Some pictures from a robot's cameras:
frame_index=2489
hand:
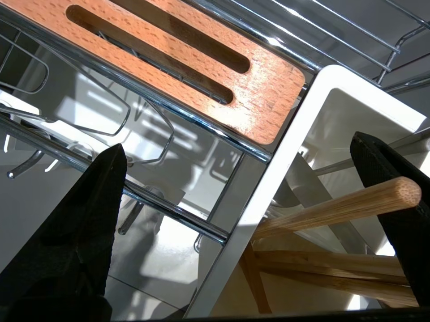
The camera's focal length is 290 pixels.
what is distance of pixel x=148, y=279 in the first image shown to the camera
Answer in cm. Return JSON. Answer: {"estimate_cm": 73}
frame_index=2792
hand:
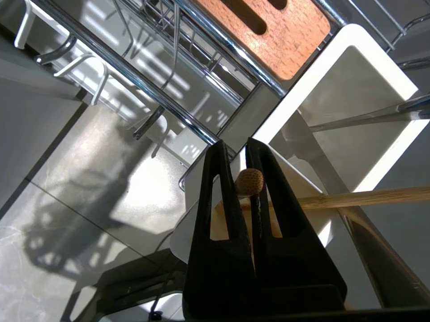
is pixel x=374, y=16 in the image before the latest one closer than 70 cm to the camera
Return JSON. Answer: {"estimate": true}
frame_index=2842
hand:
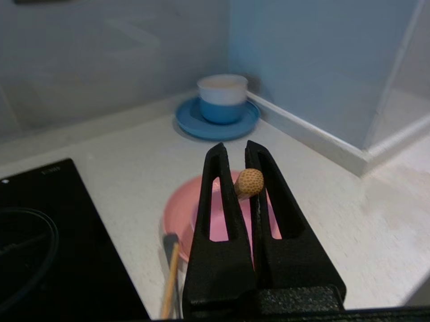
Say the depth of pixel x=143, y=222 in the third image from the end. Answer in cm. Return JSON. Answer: {"estimate_cm": 72}
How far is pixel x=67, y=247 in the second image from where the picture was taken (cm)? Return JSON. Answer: {"estimate_cm": 75}
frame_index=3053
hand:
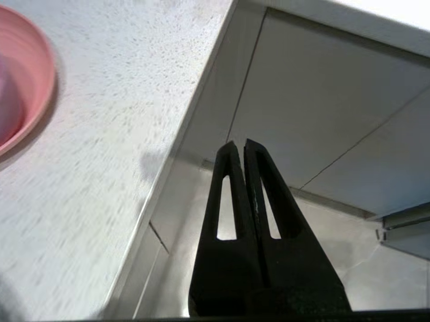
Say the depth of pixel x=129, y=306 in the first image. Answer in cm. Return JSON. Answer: {"estimate_cm": 74}
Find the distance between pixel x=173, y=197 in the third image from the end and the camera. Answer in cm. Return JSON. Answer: {"estimate_cm": 76}
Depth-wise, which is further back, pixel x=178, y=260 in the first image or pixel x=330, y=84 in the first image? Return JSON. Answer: {"estimate": "pixel x=178, y=260 in the first image"}
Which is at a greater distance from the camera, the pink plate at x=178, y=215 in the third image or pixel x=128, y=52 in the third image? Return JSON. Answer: {"estimate": "pixel x=128, y=52 in the third image"}
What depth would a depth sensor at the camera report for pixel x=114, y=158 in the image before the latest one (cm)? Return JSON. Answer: {"estimate_cm": 58}
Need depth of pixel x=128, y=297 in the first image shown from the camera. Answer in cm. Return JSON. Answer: {"estimate_cm": 74}
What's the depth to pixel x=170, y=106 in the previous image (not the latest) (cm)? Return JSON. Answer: {"estimate_cm": 74}
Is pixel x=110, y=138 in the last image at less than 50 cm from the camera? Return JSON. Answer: {"estimate": true}
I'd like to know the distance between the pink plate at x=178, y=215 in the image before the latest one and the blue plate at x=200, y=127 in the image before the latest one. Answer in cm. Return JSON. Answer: {"estimate_cm": 27}
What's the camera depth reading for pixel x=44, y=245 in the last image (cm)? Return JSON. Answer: {"estimate_cm": 25}
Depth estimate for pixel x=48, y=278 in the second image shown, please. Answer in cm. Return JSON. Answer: {"estimate_cm": 75}
